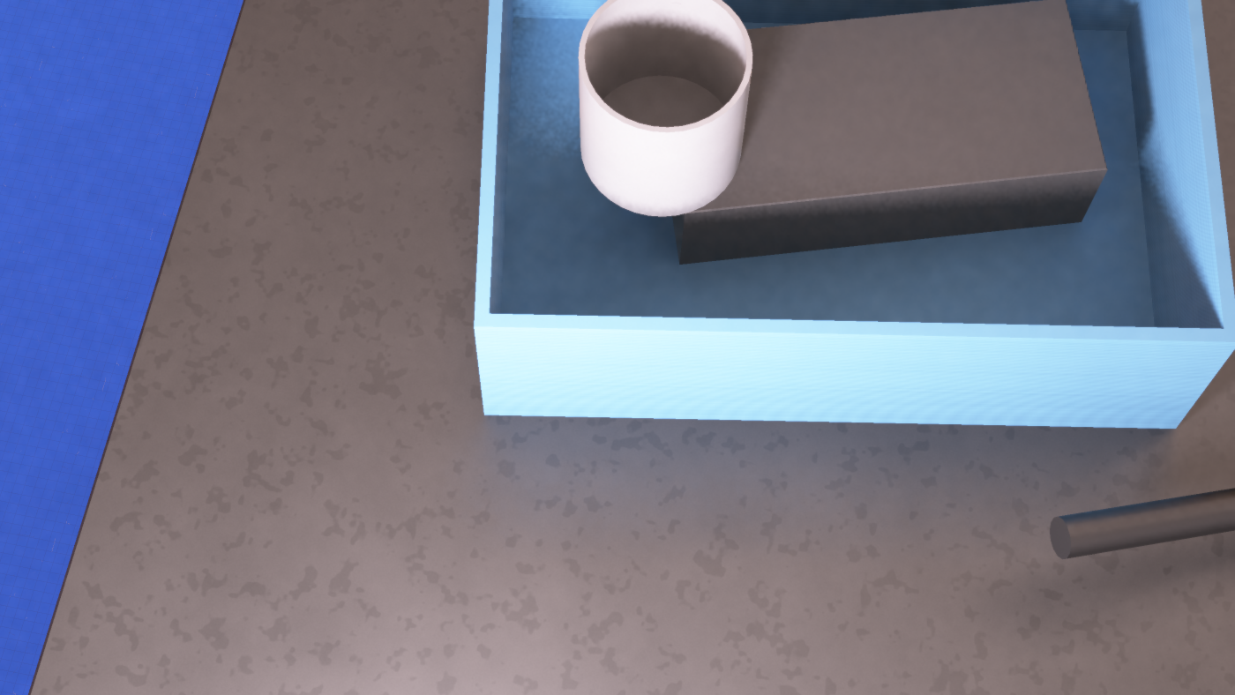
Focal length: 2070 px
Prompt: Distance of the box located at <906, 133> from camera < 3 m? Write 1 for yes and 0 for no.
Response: 1

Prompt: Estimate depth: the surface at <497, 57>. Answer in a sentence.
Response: The scene depth at the surface at <497, 57> is 1.08 m.

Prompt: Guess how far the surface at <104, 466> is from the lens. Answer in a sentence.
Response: The surface at <104, 466> lies at roughly 1.12 m from the camera.

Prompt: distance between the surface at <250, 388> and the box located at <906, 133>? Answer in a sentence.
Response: In the real scene, the surface at <250, 388> and the box located at <906, 133> are separated by 0.39 m, point to point.

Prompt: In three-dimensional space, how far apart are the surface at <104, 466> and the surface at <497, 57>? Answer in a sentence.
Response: A string stretched from the surface at <104, 466> to the surface at <497, 57> would measure 0.31 m.

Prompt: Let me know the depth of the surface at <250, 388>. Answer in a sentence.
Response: From the viewpoint of this photo, the surface at <250, 388> is 1.14 m away.

